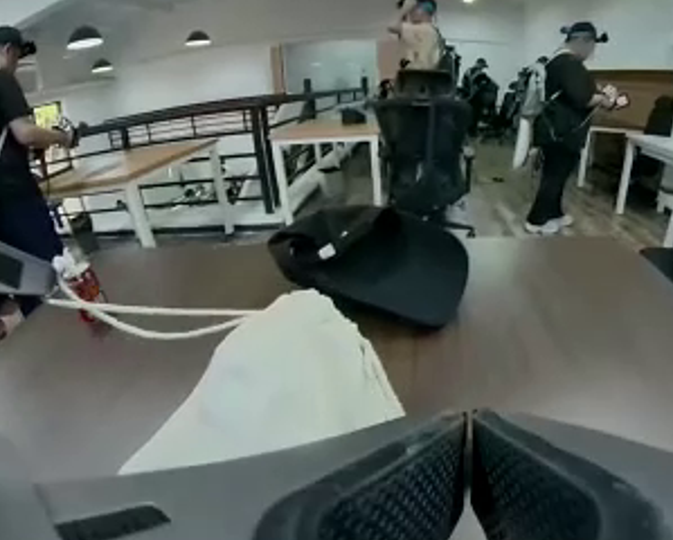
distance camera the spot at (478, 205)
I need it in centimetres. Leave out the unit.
270.4
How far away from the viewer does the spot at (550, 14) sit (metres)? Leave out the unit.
3.657
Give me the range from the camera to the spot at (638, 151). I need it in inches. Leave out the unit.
85.1
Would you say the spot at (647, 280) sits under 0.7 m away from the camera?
yes
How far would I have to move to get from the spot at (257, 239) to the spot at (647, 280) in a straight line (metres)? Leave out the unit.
2.462
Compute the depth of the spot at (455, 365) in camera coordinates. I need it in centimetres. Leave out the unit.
36.5
